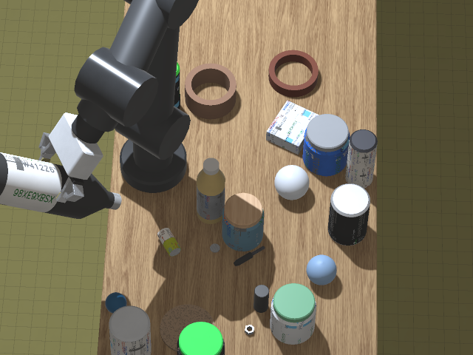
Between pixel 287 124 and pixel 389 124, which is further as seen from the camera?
pixel 389 124

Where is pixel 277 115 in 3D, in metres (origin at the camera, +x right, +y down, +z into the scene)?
(0.080, -0.121, 4.183)

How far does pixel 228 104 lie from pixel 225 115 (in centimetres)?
3.0

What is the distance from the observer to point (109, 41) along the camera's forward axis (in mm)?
5282

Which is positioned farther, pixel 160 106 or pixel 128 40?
pixel 160 106

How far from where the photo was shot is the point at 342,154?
4095 mm

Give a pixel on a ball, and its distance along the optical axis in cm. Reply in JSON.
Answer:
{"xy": [321, 270], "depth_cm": 396.7}

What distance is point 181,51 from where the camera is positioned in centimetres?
430.2

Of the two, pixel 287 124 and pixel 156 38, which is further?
pixel 287 124

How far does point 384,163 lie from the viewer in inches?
200.67

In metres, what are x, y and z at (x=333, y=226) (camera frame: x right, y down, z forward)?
(0.183, 0.092, 4.023)

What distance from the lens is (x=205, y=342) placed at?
3.792 meters

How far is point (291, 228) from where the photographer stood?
13.379ft

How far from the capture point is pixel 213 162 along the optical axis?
395.9 cm

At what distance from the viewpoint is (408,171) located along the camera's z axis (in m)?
5.087

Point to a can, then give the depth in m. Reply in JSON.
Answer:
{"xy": [130, 331], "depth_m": 3.824}

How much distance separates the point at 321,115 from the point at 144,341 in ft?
1.933

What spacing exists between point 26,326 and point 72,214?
43.17 inches

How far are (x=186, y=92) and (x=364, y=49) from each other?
38.7 cm
